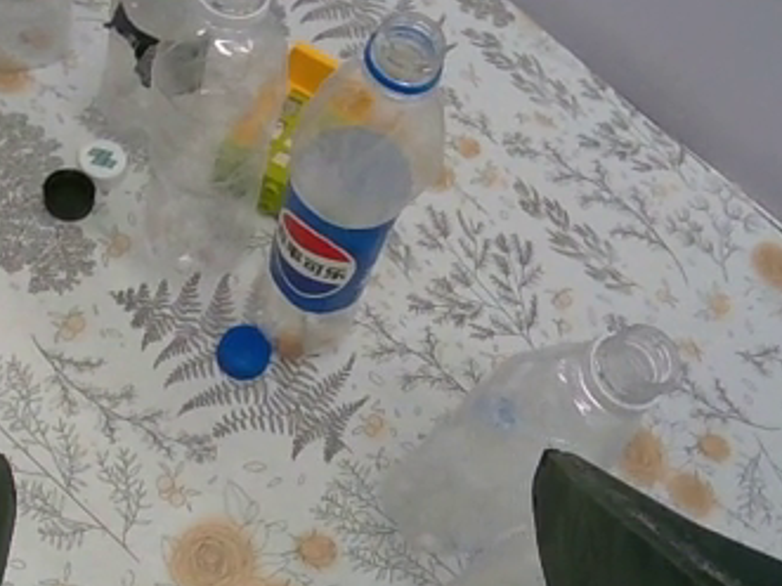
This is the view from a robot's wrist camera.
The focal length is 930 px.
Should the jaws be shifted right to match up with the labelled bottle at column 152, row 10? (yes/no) No.
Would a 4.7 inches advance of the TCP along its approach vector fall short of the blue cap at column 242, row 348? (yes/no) Yes.
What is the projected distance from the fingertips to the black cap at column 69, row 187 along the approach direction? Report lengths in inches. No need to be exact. 14 inches.
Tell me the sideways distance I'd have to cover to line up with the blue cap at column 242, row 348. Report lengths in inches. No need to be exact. 1 inch left.
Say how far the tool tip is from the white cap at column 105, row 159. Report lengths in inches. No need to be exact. 17 inches.
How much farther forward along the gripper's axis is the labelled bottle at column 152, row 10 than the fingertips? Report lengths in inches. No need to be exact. 14 inches.
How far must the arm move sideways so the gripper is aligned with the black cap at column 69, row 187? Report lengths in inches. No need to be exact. 5 inches left.
